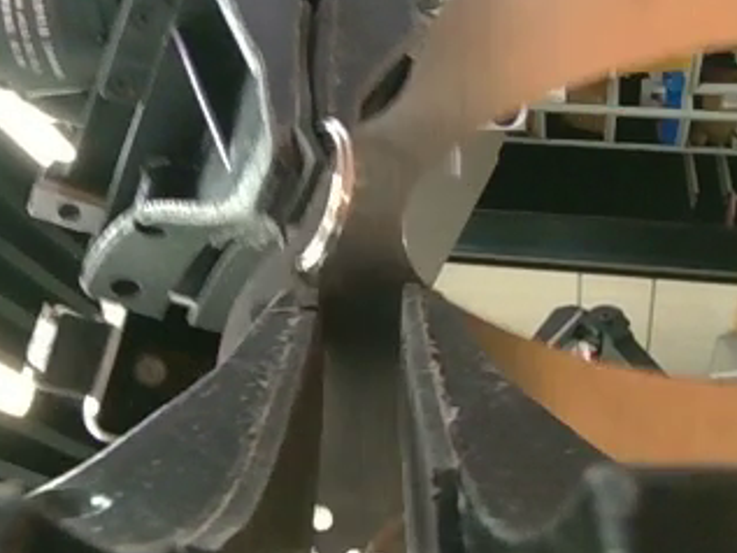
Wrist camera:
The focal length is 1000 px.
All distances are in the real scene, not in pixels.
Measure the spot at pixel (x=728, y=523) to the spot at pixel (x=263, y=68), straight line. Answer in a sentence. A straight line from the spot at pixel (x=728, y=523) to the spot at pixel (x=263, y=68) would be 14.3 centimeters long.
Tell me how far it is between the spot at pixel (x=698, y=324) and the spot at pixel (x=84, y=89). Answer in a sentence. The estimated distance from the spot at pixel (x=84, y=89) to the spot at pixel (x=698, y=324) is 422.8 centimeters.
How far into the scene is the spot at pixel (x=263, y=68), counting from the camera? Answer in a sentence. The z-distance from the camera to the spot at pixel (x=263, y=68) is 16.8 centimeters.
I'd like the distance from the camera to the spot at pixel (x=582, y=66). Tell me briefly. The spot at pixel (x=582, y=66) sits 14.1 centimeters from the camera.
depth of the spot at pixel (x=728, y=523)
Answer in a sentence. The camera sees the spot at pixel (x=728, y=523) at a depth of 3.4 centimeters.
